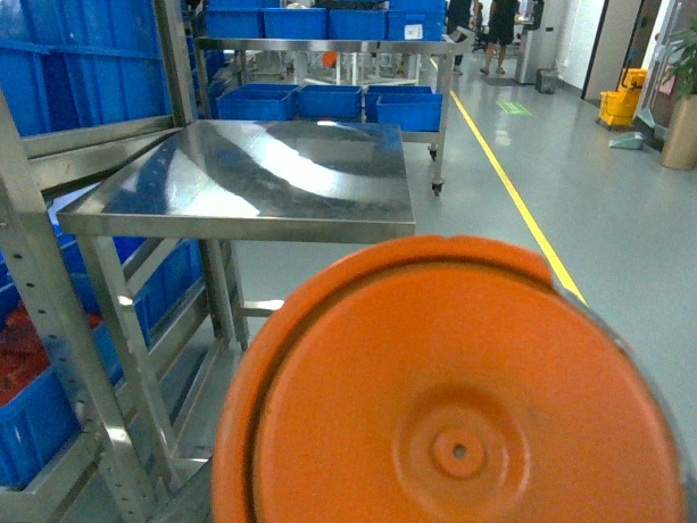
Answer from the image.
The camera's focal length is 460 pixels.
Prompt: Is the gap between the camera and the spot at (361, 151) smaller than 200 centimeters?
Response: Yep.

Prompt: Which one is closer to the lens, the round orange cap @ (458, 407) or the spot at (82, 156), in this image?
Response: The round orange cap @ (458, 407).

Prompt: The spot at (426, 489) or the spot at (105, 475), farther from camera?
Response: The spot at (105, 475).

